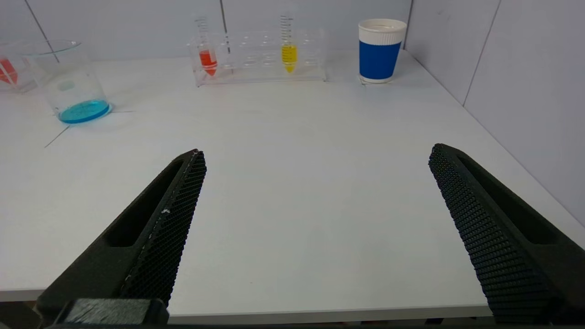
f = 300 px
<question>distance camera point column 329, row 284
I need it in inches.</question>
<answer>Estimated at 8.8 in.</answer>
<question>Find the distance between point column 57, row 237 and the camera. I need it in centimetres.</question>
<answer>Roughly 26.9 cm.</answer>
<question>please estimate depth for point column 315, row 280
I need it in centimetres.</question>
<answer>22.6 cm.</answer>
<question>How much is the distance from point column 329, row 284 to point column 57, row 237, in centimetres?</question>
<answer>~24.7 cm</answer>
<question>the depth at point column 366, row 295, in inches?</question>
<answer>It's about 8.5 in away.</answer>
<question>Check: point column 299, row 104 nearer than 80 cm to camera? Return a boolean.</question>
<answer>True</answer>
